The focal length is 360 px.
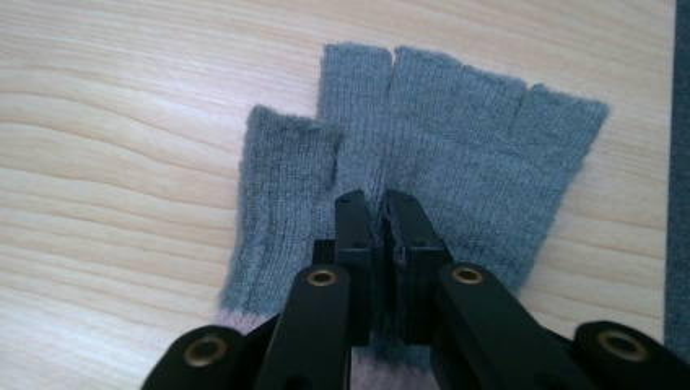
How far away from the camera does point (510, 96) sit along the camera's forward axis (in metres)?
0.114

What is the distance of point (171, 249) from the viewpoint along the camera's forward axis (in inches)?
5.09

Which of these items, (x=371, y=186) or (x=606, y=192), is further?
(x=606, y=192)

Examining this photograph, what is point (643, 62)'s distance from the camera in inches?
5.70

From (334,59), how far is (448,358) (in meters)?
0.101

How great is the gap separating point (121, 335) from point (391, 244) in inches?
4.07

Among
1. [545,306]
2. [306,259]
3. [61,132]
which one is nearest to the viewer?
[306,259]

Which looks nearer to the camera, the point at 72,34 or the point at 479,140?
the point at 479,140

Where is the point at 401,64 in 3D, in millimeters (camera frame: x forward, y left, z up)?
(122, -20, 45)

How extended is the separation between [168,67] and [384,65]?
94mm

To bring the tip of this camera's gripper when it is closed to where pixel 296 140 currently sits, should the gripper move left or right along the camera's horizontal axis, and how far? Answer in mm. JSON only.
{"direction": "left", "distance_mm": 24}

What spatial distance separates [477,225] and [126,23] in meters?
0.170

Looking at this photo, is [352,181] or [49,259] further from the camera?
[49,259]

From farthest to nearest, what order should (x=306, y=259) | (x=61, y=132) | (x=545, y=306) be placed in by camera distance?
(x=61, y=132)
(x=545, y=306)
(x=306, y=259)

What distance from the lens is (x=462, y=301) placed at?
0.201 ft

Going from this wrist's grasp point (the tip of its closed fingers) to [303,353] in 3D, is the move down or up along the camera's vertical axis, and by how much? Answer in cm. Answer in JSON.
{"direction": "down", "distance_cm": 1.6}

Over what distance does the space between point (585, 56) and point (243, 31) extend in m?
0.145

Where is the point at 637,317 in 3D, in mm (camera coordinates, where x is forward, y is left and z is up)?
(124, -103, -43)

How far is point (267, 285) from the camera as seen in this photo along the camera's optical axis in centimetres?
9.9

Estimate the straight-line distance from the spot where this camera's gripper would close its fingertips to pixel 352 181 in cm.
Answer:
1.3

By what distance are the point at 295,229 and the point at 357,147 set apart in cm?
3.3

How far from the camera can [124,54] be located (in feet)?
0.501

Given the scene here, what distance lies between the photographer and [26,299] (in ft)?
0.417

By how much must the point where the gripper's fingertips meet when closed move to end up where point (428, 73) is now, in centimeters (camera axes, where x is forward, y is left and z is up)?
(0.8, -2.0, 4.8)

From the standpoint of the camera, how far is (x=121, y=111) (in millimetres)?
145

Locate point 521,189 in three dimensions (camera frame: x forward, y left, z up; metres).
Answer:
(0.107, -0.054, 0.002)

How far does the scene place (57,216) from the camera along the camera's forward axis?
0.442 ft
